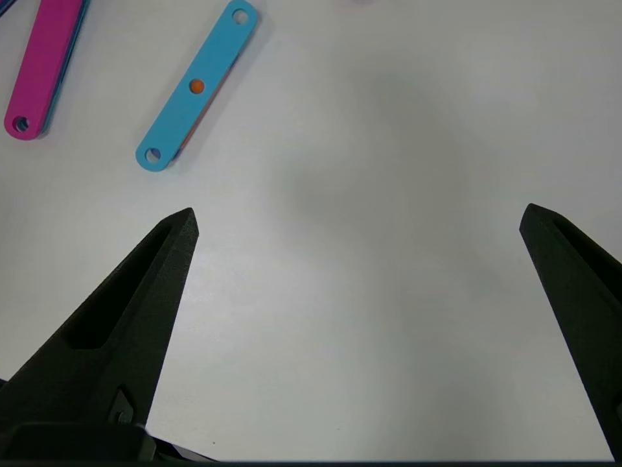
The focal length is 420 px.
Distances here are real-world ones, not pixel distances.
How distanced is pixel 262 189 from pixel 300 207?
2.8 cm

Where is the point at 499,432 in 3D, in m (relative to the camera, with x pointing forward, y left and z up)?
(0.303, -0.139, -0.147)

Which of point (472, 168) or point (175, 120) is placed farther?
point (472, 168)

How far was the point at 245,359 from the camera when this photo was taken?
11.36 inches

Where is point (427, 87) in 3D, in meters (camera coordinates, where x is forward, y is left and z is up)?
(0.283, -0.079, 0.099)

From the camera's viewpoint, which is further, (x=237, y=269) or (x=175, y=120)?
(x=237, y=269)

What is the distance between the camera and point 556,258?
101 mm

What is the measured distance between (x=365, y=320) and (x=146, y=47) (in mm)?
229

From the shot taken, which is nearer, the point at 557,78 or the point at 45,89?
the point at 45,89

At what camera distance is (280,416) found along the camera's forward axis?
29.3 centimetres

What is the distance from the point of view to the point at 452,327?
0.295m

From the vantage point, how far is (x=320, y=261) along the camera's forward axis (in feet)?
0.941

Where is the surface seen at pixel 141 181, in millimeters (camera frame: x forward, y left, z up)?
(276, 109, 33)

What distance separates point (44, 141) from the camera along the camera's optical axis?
27.1 cm

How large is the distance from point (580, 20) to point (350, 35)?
0.538 ft

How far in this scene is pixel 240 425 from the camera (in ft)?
0.958

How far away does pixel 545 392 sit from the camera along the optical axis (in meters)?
0.303

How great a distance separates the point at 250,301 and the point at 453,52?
217 millimetres

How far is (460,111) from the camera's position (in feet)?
0.937

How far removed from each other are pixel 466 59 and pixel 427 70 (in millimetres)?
28

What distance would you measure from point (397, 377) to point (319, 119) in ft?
0.612
